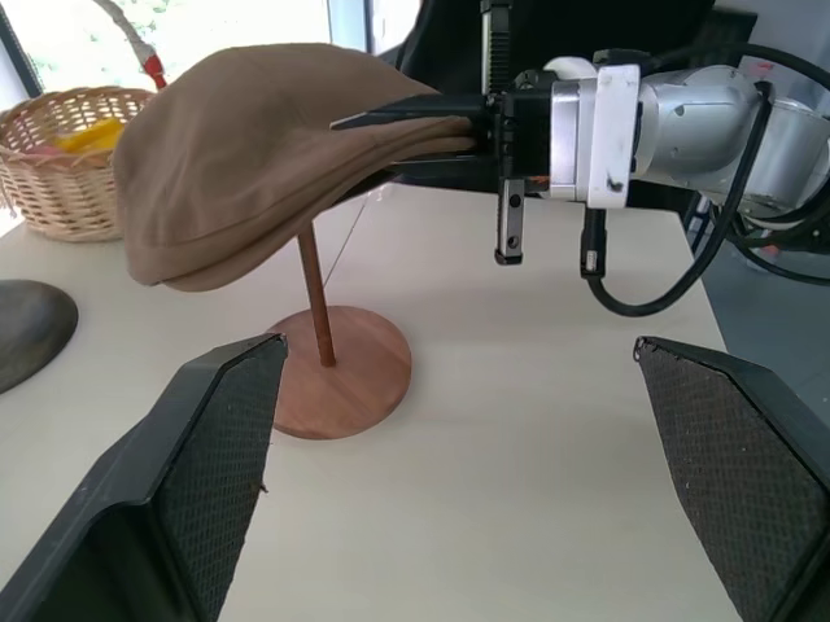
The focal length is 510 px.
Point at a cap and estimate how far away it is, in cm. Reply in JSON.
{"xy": [247, 156], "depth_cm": 25.1}
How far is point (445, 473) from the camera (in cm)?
35.5
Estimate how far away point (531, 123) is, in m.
0.226
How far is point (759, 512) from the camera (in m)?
0.069
